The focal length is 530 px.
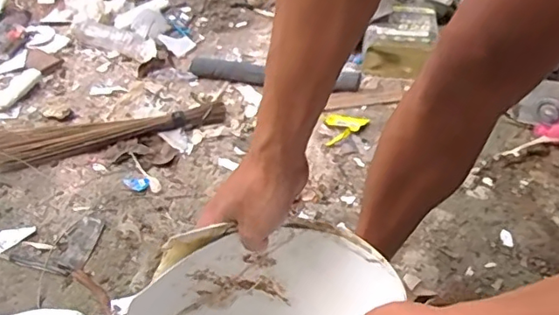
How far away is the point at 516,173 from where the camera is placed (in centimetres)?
115.1

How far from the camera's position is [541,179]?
1150 millimetres

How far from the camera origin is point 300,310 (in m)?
0.62

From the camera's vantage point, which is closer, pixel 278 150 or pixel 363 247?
pixel 278 150

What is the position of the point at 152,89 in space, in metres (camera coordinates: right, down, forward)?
(-0.325, -0.170, 1.325)

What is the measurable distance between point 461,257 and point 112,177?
0.69 m

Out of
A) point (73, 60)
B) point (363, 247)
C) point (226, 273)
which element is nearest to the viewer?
point (363, 247)

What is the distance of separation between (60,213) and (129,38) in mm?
651

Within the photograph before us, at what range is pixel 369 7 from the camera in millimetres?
403

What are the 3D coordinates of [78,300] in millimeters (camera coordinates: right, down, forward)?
(-343, 241, 834)

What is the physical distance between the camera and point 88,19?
149.8 centimetres

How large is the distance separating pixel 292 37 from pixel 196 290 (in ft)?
1.13

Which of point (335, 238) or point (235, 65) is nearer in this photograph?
point (335, 238)

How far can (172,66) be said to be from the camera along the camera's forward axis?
1418 millimetres

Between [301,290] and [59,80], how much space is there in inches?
39.77

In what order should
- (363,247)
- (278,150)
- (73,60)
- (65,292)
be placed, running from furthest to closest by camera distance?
(73,60) → (65,292) → (363,247) → (278,150)

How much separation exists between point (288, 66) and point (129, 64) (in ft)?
3.59

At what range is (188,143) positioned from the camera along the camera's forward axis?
1.17 meters

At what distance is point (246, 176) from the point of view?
46.1cm

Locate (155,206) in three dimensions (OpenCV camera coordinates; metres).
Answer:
(-0.244, 0.096, 1.002)

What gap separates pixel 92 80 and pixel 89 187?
41.9cm

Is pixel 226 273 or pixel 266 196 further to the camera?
pixel 226 273

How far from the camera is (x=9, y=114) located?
1226 millimetres
